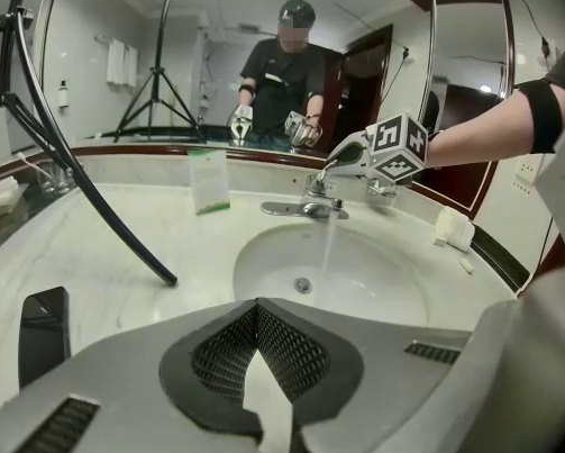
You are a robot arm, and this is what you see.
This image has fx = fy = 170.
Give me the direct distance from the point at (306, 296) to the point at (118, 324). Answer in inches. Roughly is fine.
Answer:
Around 17 inches
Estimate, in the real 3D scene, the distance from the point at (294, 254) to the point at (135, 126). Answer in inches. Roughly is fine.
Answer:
Around 78 inches
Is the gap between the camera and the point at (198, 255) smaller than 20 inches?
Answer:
Yes
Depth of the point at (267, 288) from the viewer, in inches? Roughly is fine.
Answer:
Around 17 inches
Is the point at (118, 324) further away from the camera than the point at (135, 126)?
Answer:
No
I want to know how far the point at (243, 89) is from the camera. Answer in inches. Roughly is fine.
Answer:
Around 32 inches
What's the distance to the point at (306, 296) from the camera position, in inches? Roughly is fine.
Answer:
Around 18 inches
